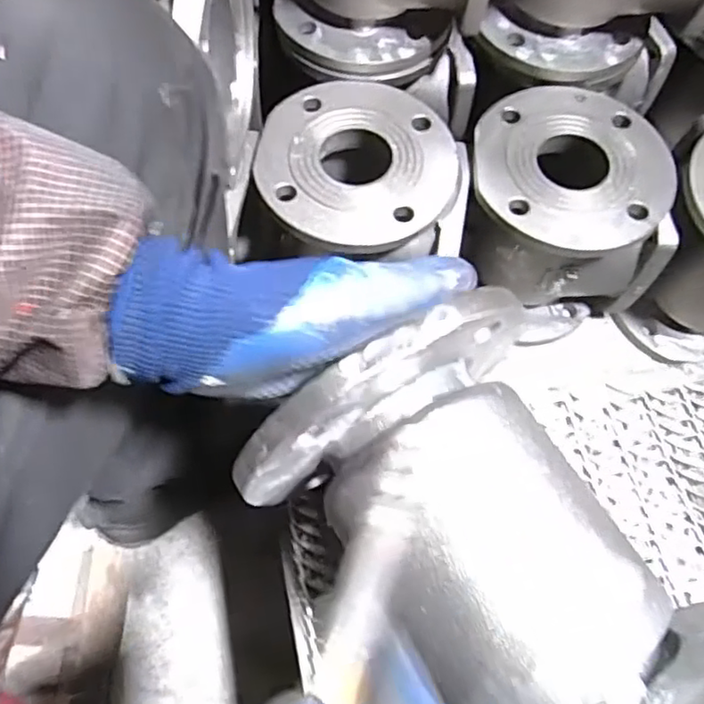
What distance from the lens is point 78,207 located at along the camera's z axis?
0.745 ft

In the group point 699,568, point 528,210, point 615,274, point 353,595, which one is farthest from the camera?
point 615,274

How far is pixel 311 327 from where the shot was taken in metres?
0.251

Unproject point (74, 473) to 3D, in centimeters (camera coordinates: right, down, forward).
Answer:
(-15.3, 6.7, 34.9)

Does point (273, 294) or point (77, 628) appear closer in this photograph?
point (273, 294)

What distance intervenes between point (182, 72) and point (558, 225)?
35.4cm

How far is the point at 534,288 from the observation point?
64.3cm

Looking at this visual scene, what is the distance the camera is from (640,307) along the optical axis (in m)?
0.704

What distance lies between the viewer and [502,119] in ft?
1.903

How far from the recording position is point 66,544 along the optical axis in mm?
619

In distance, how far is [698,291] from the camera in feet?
2.076

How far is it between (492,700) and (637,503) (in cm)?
23.3

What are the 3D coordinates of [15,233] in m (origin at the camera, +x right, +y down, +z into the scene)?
(-0.119, -0.042, 0.224)

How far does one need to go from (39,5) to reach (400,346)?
0.221m

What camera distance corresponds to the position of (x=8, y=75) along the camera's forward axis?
275 millimetres

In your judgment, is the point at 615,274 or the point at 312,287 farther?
the point at 615,274

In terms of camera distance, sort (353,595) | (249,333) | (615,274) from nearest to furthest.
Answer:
(353,595) → (249,333) → (615,274)

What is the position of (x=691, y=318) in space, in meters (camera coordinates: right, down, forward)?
(0.358, -0.035, 0.670)

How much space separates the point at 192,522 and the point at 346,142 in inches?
15.61

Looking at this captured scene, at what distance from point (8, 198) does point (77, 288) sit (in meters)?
0.042

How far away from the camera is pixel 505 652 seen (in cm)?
26.2

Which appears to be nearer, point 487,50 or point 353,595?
point 353,595

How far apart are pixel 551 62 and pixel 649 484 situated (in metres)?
0.389
